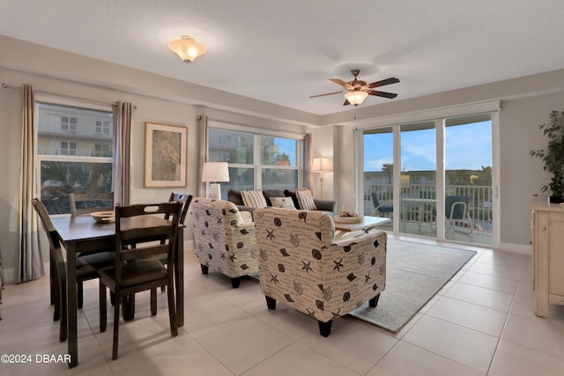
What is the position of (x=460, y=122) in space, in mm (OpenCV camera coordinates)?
(3133, -1145, 4945)

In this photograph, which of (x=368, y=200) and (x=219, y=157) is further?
(x=368, y=200)

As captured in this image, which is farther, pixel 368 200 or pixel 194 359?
pixel 368 200

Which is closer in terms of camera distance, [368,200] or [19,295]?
[19,295]

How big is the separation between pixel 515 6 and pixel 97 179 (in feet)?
15.8

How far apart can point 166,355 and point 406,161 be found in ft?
17.2

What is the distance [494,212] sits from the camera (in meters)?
4.55

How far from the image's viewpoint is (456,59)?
3.41 metres

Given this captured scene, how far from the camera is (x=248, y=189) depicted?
555 centimetres

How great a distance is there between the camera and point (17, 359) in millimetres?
1789

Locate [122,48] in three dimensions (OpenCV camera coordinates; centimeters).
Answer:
(-175, -153, 310)

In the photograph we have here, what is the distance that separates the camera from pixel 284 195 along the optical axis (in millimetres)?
5422

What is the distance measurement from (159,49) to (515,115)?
5091 millimetres

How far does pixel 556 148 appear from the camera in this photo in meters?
3.64

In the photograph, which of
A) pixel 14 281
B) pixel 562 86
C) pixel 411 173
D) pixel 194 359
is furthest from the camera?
pixel 411 173

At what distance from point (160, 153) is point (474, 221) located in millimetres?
5385

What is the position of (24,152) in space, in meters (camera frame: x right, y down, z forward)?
(-2.81, -0.38, 3.07)

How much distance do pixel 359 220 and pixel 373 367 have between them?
86.9 inches

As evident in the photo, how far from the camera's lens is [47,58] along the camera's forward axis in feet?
10.0

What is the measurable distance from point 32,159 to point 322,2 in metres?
3.43

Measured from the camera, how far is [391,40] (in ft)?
9.62

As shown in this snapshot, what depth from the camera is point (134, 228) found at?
6.03 ft

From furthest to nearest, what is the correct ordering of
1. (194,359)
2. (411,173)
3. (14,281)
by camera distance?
(411,173)
(14,281)
(194,359)
